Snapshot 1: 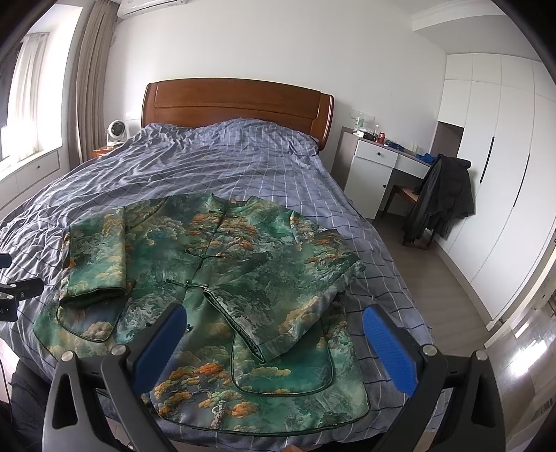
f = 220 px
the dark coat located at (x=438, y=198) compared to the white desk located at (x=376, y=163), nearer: the dark coat
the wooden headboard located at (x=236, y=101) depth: 1.70m
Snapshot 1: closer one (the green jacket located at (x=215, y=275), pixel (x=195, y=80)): the green jacket located at (x=215, y=275)
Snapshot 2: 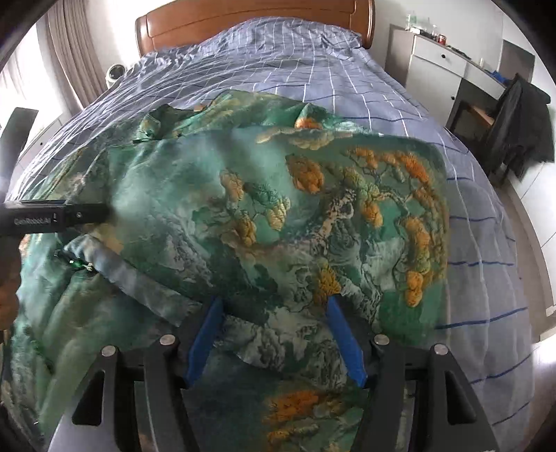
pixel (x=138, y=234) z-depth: 0.13m
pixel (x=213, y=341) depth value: 0.08m
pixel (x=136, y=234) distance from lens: 0.13m
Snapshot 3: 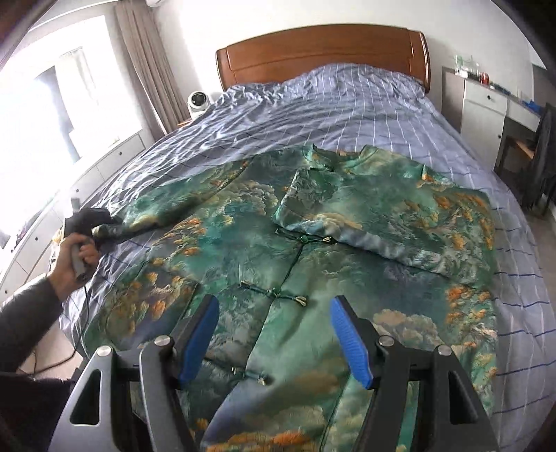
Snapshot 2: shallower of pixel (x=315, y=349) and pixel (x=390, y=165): pixel (x=315, y=349)
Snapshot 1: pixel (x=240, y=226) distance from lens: 0.55m
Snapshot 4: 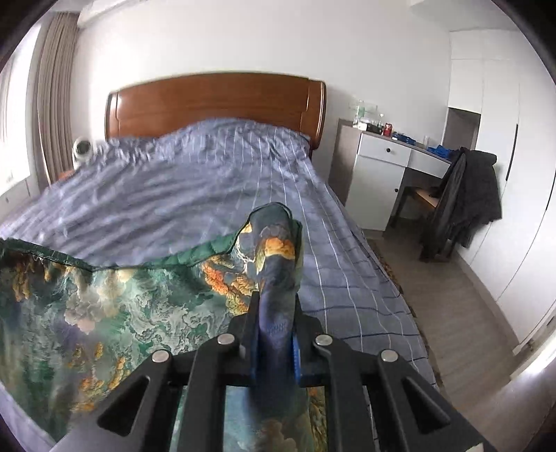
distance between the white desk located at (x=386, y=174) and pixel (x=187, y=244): 1.37m
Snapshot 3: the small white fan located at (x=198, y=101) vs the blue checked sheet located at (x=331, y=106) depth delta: 1.00m
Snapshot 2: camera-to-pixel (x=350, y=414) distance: 0.07m
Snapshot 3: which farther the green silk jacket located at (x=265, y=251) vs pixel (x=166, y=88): pixel (x=166, y=88)
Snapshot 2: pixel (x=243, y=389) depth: 0.08m
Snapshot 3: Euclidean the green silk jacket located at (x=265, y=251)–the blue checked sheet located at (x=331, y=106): 0.94m
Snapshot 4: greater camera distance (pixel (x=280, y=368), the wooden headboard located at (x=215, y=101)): the wooden headboard located at (x=215, y=101)
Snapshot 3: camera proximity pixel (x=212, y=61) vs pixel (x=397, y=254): pixel (x=397, y=254)
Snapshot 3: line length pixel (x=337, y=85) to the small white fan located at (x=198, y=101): 1.55m
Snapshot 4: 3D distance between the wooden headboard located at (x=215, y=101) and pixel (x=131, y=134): 0.76m
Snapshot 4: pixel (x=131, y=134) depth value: 1.34m
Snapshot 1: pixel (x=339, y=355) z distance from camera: 0.26m
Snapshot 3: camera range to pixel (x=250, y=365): 0.18m
